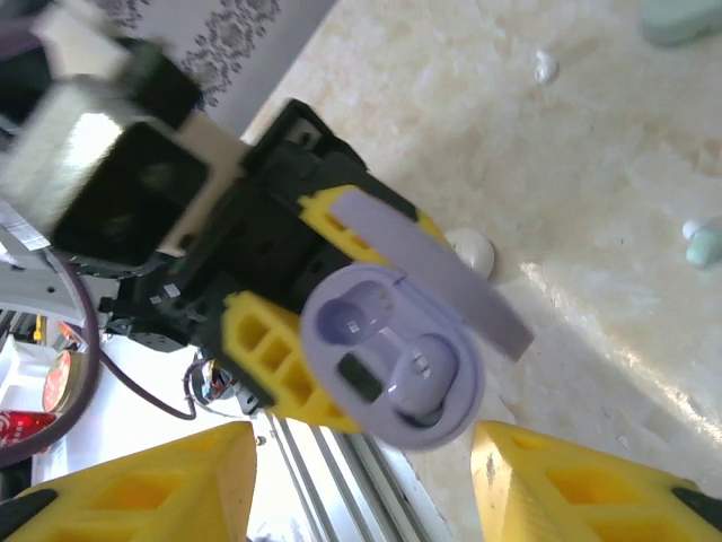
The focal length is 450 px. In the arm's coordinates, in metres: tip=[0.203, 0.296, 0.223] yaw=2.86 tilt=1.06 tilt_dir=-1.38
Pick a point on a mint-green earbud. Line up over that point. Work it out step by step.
Mint-green earbud: at (705, 243)
Where the gripper would land: (433, 450)
Gap right in the image: about 0.075 m
Gap up in the image: about 0.106 m
Image right, in the arm's axes = (cos(yaw), sin(yaw)) = (cos(2.86), sin(2.86)) = (-0.961, 0.278)
Image up, in the arm's axes = (-sin(yaw), cos(yaw)) = (-0.278, -0.961)
Move = gap right * image right + gap up * image up = 0.075 * (-0.961, 0.278) + 0.106 * (-0.278, -0.961) = (-0.102, -0.081) m
Target = tip + move = (0.203, 0.296) + (-0.102, -0.081) = (0.101, 0.215) m
Length of the move = sqrt((-0.102)^2 + (-0.081)^2) = 0.130 m
Lined up already (within 0.02 m)? 0.130 >= 0.02, so no
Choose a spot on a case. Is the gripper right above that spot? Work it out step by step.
Case: at (389, 361)
Where the gripper would land: (433, 450)
Gap right in the image: about -0.008 m
Gap up in the image: about 0.023 m
Image right, in the arm's axes = (cos(yaw), sin(yaw)) = (cos(2.86), sin(2.86)) = (-0.961, 0.278)
Image up, in the arm's axes = (-sin(yaw), cos(yaw)) = (-0.278, -0.961)
Move = gap right * image right + gap up * image up = -0.008 * (-0.961, 0.278) + 0.023 * (-0.278, -0.961) = (0.001, -0.024) m
Target = tip + move = (0.203, 0.296) + (0.001, -0.024) = (0.204, 0.272) m
Length of the move = sqrt(0.001^2 + (-0.024)^2) = 0.024 m
Lined up (within 0.02 m)? 0.024 >= 0.02, so no
